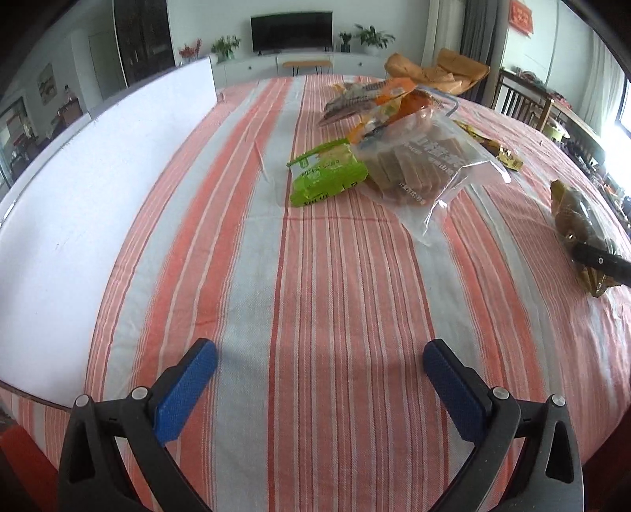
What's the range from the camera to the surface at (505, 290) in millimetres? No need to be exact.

127 mm.

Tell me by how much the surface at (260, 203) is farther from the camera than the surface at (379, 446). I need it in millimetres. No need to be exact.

85 mm.

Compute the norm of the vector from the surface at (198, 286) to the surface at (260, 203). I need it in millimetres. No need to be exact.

75 mm.

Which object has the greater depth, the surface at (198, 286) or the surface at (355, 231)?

The surface at (355, 231).

